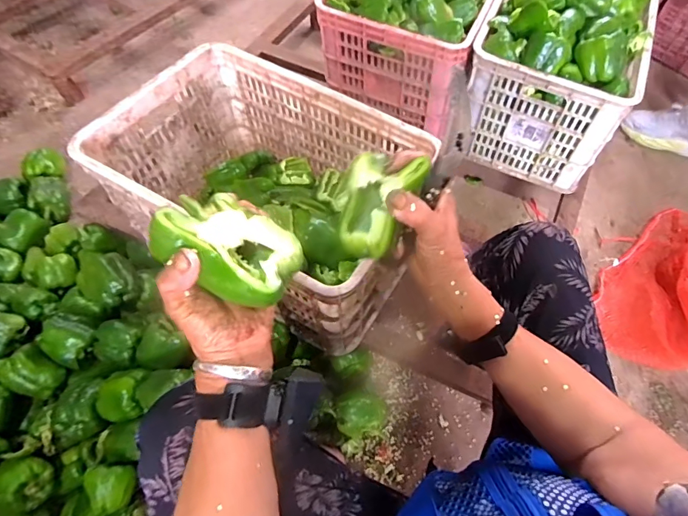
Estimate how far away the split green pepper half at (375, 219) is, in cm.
39.7
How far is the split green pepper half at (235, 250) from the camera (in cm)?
34.0
